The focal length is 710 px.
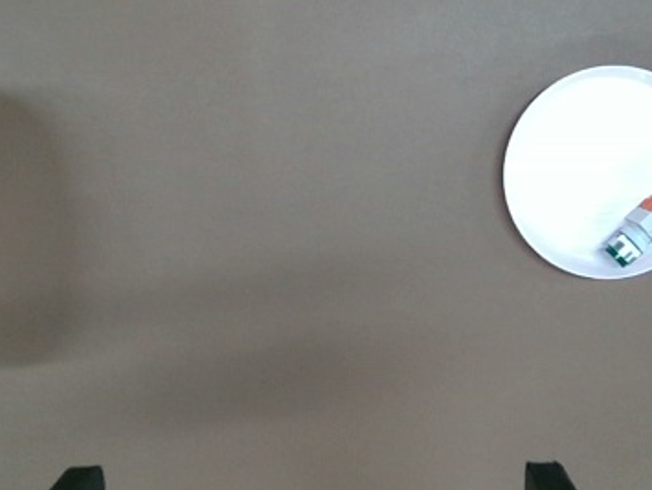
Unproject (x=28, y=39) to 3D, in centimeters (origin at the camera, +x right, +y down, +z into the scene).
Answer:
(-26.5, -18.4, 63.9)

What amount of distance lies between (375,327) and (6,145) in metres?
0.375

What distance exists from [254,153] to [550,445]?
0.384 metres

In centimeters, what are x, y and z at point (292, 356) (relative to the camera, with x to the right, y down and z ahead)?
(-3.0, 10.3, 66.5)

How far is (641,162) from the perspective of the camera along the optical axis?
1.996 feet

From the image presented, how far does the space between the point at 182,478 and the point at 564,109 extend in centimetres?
49.3

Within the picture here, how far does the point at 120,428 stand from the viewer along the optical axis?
0.691 meters

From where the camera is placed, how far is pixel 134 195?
0.653 metres

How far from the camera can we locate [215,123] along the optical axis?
0.637 meters

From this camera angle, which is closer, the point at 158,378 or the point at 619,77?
the point at 619,77

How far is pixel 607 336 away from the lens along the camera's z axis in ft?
2.096

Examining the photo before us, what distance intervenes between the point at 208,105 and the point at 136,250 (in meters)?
0.149

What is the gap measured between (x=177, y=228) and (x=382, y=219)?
0.187 m

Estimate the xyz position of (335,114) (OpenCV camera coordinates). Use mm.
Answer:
(9, -116, 627)

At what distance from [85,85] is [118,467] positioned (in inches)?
14.20

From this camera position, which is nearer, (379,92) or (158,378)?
(379,92)

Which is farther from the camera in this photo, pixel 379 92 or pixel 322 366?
pixel 322 366

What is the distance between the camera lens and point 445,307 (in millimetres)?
646

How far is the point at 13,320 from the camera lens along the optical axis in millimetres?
682

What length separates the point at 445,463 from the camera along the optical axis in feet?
2.199

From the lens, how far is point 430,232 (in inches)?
25.06
